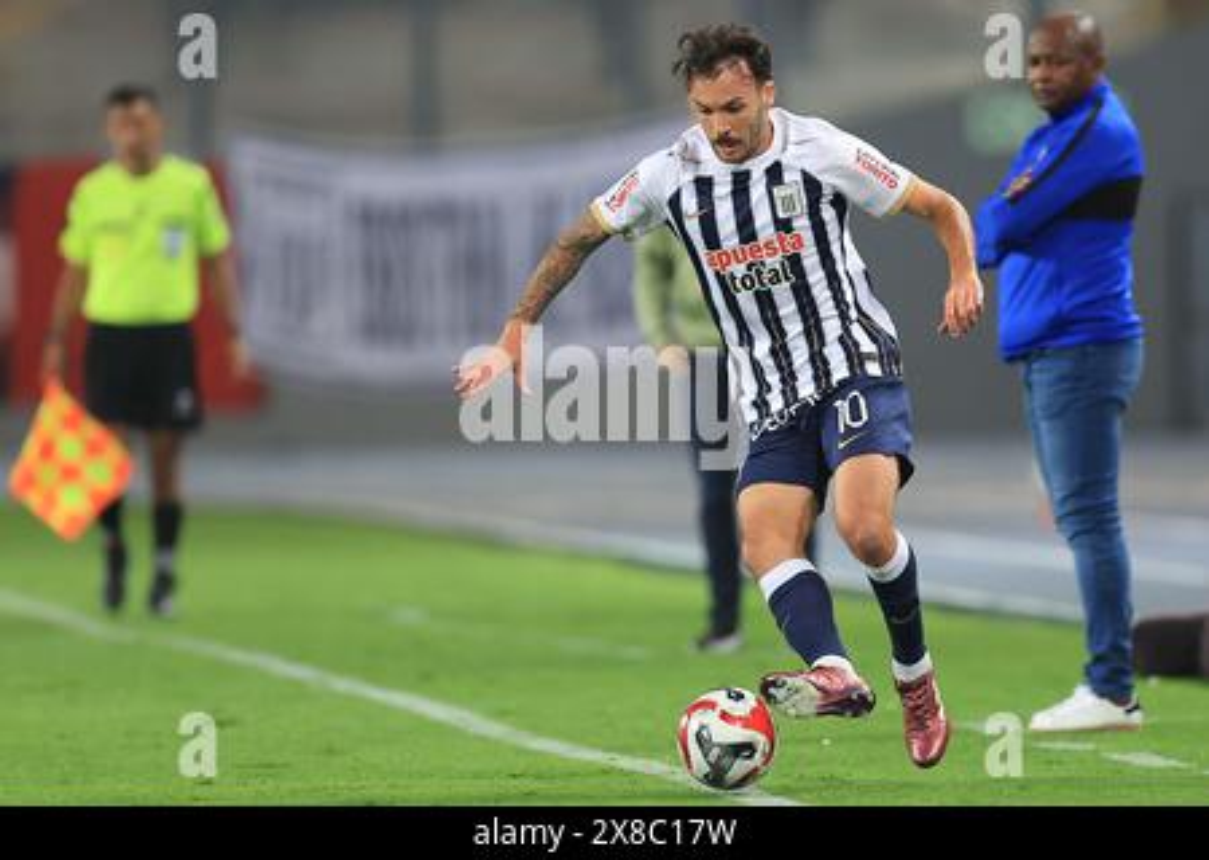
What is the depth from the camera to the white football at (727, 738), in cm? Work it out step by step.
Edges: (728, 686), (728, 791)
Physical size parallel to the image plane ≈ 28.8 cm
Size in the image = 791 - 686 = 105 px
Focal length ≈ 3320 px
Distance = focal length · physical size / size in the image = 3320 · 28.8 / 105 = 910.6 cm
